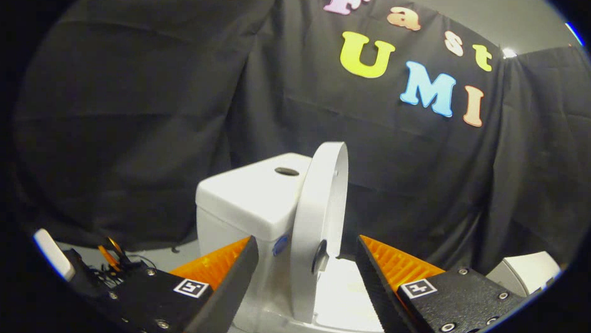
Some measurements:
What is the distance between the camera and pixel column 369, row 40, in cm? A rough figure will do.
95 cm
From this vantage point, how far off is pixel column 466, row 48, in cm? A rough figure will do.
85 cm
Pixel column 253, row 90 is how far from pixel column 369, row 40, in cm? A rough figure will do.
78 cm
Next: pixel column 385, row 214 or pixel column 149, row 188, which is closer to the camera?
pixel column 149, row 188
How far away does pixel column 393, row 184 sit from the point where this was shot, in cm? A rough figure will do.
102 cm
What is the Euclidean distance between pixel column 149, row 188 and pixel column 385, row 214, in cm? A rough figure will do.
120 cm
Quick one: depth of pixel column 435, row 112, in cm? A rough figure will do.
94 cm
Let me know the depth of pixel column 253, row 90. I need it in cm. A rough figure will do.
101 cm
